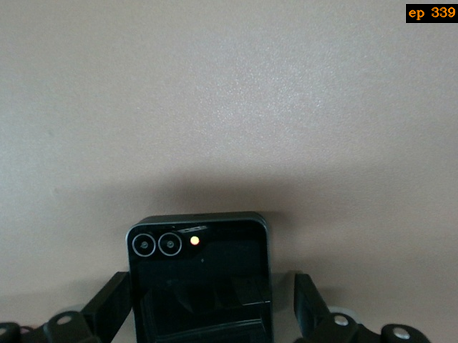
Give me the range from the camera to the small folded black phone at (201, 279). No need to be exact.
138mm
